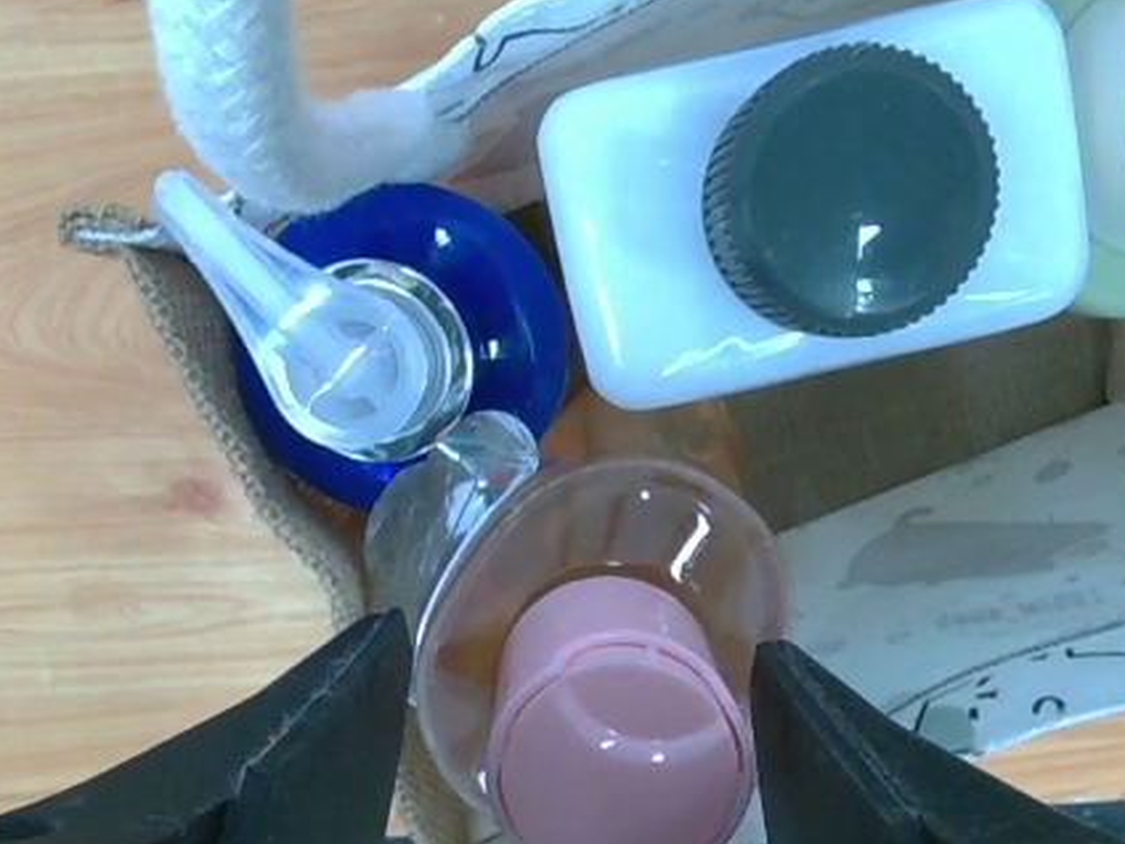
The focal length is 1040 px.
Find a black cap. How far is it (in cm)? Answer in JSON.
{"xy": [850, 173], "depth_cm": 12.5}
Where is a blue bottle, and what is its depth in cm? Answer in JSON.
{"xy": [396, 311], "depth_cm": 13.0}
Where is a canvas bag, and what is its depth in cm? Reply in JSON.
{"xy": [1009, 497], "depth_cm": 27.4}
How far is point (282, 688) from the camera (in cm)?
11.5
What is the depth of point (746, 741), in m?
0.117
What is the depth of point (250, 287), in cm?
12.4
